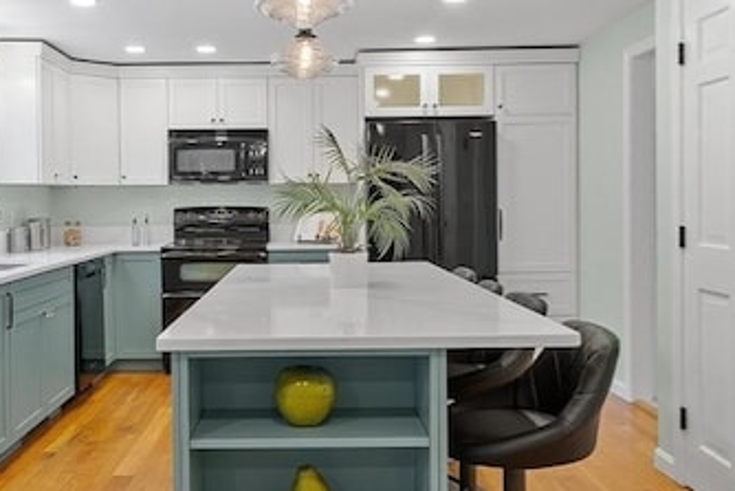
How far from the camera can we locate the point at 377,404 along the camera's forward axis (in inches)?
83.3

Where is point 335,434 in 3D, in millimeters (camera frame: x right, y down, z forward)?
(-81, 458, 1932)

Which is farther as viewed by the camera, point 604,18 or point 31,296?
point 604,18

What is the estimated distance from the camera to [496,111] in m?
5.65

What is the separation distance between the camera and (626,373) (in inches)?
199

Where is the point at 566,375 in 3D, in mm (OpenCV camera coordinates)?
(584, 380, 2395)

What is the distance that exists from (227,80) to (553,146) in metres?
2.49

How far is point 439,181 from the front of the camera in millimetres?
5549

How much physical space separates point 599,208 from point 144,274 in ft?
10.6

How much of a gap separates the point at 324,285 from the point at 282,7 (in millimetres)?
1100

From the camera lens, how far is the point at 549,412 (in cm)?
241

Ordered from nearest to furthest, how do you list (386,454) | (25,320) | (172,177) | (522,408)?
1. (386,454)
2. (522,408)
3. (25,320)
4. (172,177)

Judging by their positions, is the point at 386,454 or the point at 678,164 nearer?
the point at 386,454

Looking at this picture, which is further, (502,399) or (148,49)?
(148,49)

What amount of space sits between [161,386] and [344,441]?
3734 mm

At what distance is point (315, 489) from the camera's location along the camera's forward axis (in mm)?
1955

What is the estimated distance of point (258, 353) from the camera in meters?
1.84

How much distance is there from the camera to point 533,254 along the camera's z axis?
5.68m

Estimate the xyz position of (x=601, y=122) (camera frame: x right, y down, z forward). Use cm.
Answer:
(153, -82, 526)

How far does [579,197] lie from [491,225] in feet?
2.19

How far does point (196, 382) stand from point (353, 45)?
3.96 m

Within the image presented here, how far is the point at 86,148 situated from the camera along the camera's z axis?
19.0 ft

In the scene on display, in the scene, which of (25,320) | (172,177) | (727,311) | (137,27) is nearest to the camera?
(727,311)
